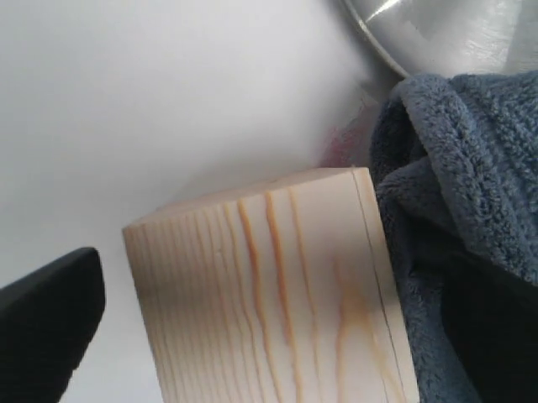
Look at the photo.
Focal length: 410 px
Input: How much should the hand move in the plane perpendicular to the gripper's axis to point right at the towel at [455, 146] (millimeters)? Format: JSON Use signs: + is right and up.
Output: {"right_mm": 60, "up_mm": 38}
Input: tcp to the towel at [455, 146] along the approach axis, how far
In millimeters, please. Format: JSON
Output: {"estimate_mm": 31}
